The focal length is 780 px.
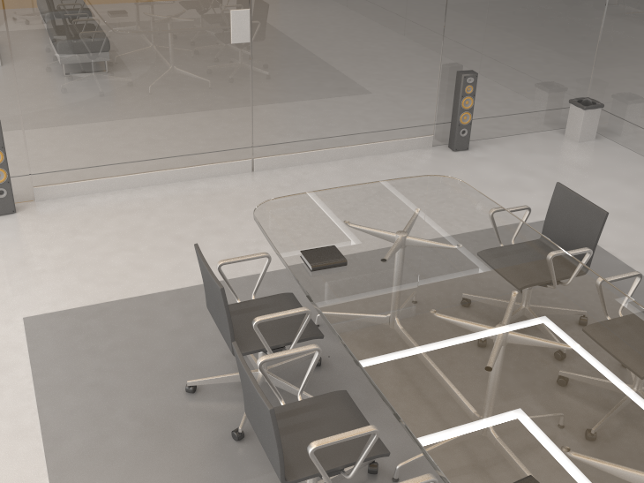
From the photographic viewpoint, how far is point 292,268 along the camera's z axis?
368 centimetres

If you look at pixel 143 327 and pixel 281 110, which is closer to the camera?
pixel 143 327

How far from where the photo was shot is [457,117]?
270 inches

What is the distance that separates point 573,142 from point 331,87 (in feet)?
8.10

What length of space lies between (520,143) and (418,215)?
11.0 feet

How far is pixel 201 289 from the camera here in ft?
15.9

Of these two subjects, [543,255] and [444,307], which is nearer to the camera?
[444,307]

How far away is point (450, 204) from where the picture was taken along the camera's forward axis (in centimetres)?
435

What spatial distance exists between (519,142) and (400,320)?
4372 millimetres

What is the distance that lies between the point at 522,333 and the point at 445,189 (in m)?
1.44

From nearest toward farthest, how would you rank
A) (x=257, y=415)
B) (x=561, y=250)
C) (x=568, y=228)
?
(x=257, y=415) < (x=561, y=250) < (x=568, y=228)

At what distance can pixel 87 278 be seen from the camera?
492 cm

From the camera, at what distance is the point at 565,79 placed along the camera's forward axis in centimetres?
735

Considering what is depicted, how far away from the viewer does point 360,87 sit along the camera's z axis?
6.51m

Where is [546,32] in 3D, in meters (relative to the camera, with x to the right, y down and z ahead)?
(2.02, -1.88, 7.02)

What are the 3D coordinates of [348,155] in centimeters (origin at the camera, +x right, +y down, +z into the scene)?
(23, -74, 676)

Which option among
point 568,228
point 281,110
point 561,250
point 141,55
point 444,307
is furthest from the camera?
point 281,110

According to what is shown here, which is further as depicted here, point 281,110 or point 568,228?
point 281,110

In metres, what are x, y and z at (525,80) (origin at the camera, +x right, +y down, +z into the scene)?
(1.87, -1.48, 7.17)

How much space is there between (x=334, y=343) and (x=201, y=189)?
2.25 metres

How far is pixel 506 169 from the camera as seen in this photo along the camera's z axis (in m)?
6.67

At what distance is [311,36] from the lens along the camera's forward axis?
6.13m

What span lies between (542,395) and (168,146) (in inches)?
156
